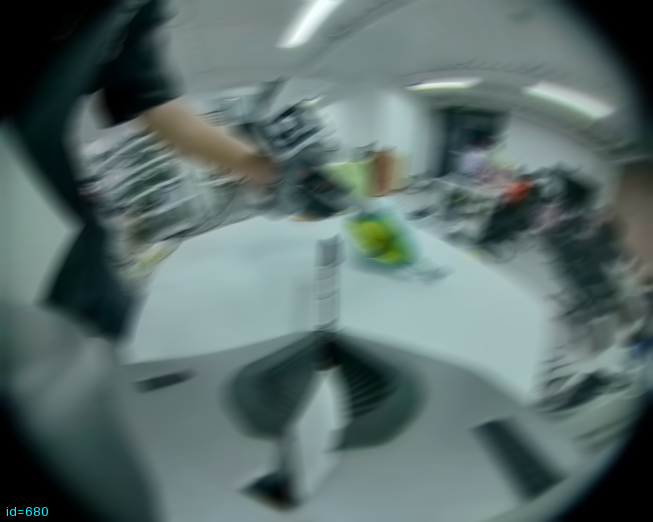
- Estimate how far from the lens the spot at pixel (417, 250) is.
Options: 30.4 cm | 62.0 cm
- 30.4 cm
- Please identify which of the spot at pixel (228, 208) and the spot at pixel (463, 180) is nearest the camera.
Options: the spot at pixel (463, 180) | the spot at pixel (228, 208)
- the spot at pixel (463, 180)
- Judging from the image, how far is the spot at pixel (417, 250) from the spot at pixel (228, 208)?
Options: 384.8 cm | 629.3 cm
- 384.8 cm
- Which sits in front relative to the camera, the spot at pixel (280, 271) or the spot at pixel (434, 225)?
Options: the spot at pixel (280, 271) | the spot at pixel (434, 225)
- the spot at pixel (280, 271)
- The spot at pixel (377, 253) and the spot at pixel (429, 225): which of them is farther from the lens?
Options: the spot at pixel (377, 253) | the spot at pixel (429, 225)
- the spot at pixel (429, 225)
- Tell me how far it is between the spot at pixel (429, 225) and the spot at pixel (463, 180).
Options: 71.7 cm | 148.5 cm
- 71.7 cm
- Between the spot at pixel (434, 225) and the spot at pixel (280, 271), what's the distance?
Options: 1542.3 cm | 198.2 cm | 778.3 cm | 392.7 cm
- 198.2 cm
